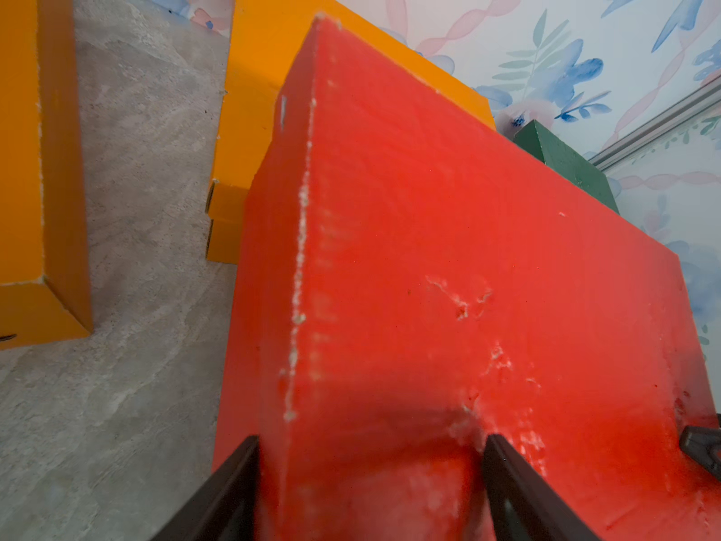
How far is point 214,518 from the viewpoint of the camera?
0.067 m

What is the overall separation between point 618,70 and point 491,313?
0.611m

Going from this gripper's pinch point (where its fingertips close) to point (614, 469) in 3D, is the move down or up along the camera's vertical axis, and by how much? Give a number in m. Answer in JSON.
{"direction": "down", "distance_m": 0.035}

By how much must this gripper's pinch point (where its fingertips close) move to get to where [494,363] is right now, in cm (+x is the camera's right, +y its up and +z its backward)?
(4.1, 2.2, -0.9)

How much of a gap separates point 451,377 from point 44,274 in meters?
0.174

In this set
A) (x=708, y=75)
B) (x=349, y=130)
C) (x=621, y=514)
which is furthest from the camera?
(x=708, y=75)

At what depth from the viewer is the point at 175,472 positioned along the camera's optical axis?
0.224 m

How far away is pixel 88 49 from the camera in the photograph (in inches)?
11.97

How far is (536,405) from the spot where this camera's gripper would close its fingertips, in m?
0.065

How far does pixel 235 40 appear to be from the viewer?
0.787 feet

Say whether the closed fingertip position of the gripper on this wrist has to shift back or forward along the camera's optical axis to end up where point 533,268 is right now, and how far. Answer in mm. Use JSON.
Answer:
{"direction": "forward", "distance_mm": 36}

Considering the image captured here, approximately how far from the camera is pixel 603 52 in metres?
0.447

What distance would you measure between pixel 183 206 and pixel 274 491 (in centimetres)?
28.7

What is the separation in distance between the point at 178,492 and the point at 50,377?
0.113 meters

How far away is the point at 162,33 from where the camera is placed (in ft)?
1.145

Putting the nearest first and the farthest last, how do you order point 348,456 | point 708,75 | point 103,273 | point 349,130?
point 348,456 < point 349,130 < point 103,273 < point 708,75

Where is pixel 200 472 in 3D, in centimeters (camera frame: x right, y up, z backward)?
(-11.8, -14.1, -23.1)

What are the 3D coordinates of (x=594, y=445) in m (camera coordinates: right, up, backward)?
(0.105, -0.073, -0.128)

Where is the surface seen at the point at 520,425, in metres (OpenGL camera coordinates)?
(0.057, -0.052, -0.104)

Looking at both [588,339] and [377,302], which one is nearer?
[377,302]

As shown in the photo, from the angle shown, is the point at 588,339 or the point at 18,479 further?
the point at 18,479

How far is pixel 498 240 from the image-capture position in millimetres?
121

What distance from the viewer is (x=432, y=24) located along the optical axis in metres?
0.409

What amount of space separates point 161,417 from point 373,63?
0.853 feet

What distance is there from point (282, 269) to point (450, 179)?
0.227ft

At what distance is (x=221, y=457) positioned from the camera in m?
0.119
